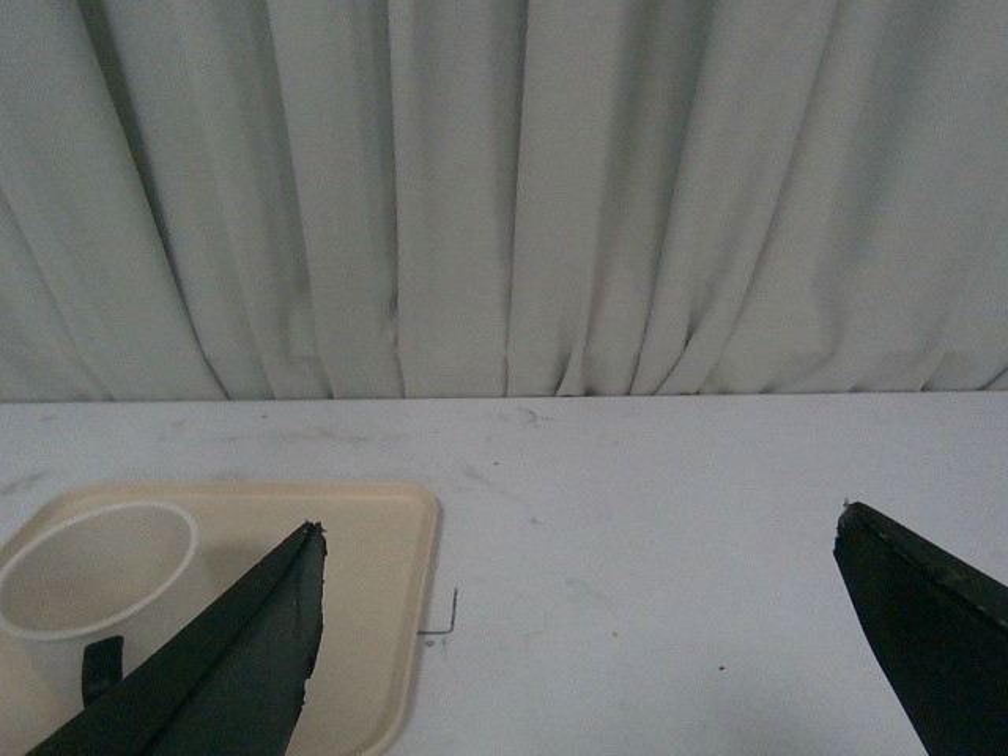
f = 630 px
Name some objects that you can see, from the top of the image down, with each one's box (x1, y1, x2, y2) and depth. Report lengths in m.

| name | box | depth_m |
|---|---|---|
| gray curtain | [0, 0, 1008, 400] | 0.480 |
| beige tray | [0, 482, 439, 756] | 0.462 |
| white cup | [0, 501, 214, 713] | 0.319 |

